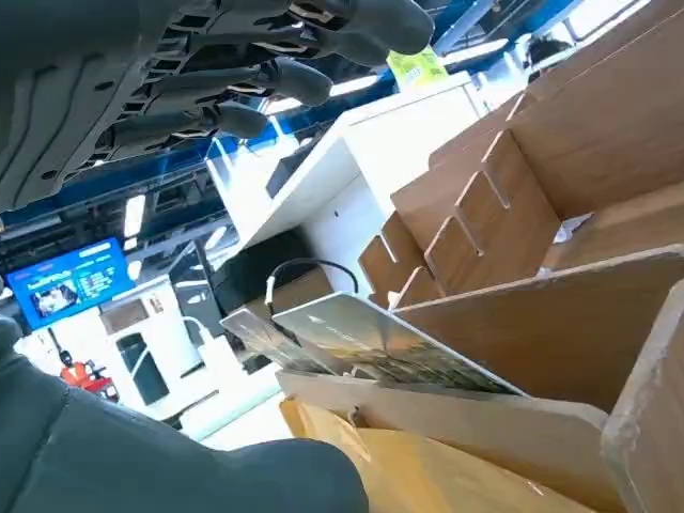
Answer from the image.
What's the distance to the point at (655, 273) from the camera position? Measure in centimeters.
8.3 cm.
How far away from the viewer does the point at (509, 210) sit? Measure in centimeters.
19.8 cm.
Distance of the point at (534, 221) from the lens? Measure in centimeters.
20.4 cm.
Please tell me the depth of the point at (560, 98) as seen from the camera. Measure in centimeters.
18.6 cm.
Please determine whether the point at (588, 157) is closer to the camera than the point at (683, 58).
No.
how far away is the point at (683, 58) from the point at (534, 221)
Measure in centimeters.
7.6 cm.
